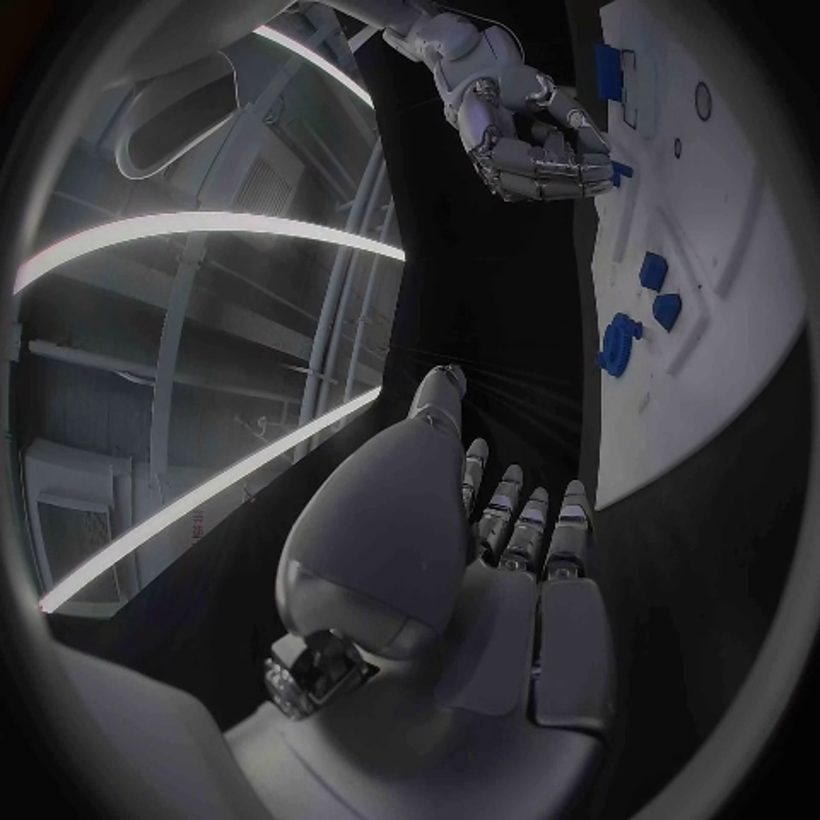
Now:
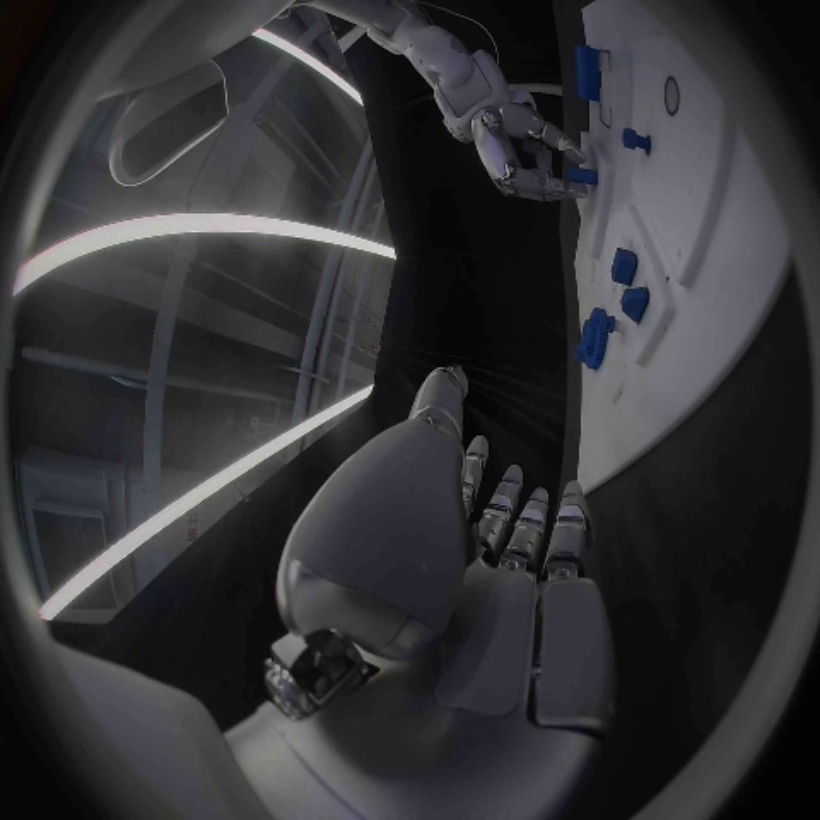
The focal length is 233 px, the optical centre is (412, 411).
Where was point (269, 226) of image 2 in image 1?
[278, 225]
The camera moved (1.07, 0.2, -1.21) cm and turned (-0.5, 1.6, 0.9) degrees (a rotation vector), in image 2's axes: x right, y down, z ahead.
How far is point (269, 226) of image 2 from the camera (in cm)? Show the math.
In image 1: (278, 225)
Lens distortion: too large to triangulate
Depth ~ 113.7 cm
